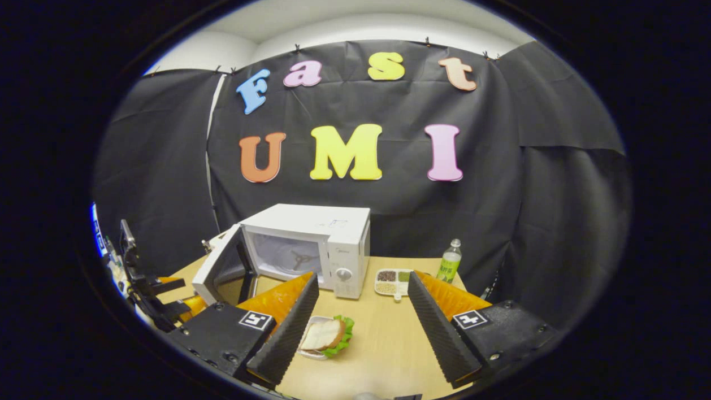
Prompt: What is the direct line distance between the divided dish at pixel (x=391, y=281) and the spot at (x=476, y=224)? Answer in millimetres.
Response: 538 mm

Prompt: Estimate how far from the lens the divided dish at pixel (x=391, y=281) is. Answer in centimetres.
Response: 55.8 cm

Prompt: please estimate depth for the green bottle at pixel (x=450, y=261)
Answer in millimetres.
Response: 462 mm

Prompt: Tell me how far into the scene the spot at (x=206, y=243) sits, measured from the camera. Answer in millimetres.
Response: 586 mm

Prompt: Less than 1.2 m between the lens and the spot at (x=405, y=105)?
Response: yes

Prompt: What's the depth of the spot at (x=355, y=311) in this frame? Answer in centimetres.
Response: 43.6 cm

